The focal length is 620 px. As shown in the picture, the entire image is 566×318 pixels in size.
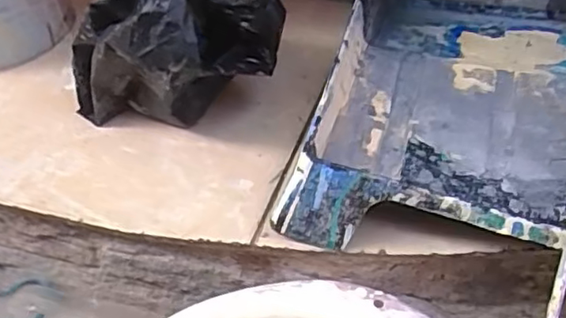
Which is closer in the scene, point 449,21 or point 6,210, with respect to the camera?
point 6,210

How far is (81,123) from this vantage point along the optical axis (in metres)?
0.59

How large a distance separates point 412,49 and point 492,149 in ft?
0.54

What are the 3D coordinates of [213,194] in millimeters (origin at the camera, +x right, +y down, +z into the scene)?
(-57, 30, 509)

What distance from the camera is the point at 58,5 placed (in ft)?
2.25

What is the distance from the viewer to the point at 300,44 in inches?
25.72

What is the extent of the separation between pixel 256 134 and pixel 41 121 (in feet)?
0.68

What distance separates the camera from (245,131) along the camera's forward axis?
566mm

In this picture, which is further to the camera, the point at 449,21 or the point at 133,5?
the point at 449,21

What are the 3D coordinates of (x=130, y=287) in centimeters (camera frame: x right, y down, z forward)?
(-13.7, 11.6, 56.4)

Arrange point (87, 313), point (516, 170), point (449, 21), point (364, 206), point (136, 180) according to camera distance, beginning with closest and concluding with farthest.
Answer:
point (364, 206) < point (516, 170) < point (136, 180) < point (87, 313) < point (449, 21)

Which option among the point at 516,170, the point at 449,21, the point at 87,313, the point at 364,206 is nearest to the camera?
the point at 364,206

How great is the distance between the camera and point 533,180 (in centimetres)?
46.7

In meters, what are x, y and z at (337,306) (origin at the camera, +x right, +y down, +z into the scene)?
(0.042, 0.111, 0.462)

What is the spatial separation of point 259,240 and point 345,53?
0.18 metres

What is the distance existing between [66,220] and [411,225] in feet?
0.91

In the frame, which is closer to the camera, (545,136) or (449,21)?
(545,136)

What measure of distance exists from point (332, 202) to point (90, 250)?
0.24m

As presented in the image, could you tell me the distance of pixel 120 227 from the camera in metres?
0.49

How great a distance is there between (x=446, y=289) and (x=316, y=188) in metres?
0.15

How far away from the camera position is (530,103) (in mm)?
533

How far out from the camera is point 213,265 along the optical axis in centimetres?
50.6

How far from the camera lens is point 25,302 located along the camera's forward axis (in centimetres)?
60.1
